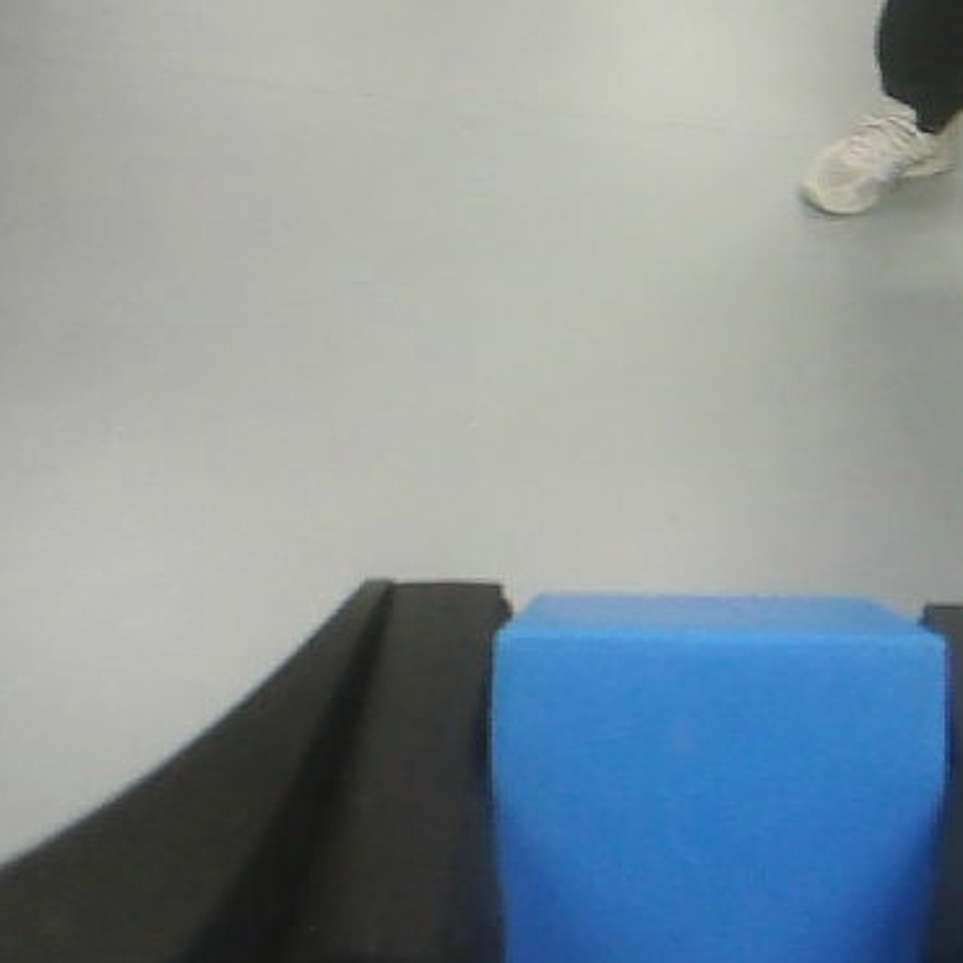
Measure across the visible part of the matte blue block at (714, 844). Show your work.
Physical span ≈ 3.4 cm
Opposite edges: (497, 843), (934, 846)
Span in the image = sqrt((934 - 497)^2 + (846 - 843)^2) = 437 px
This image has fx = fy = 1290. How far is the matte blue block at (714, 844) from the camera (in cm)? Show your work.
Distance = focal length * physical span / span in the image = 1290 * 3.4 / 437 = 10.0 cm
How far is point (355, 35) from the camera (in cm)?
198.0
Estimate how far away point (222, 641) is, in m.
1.19
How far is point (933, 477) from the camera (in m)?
1.39
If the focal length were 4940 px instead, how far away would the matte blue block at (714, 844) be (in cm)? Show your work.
Distance = focal length * physical span / span in the image = 4940 * 3.4 / 437 = 38.4 cm
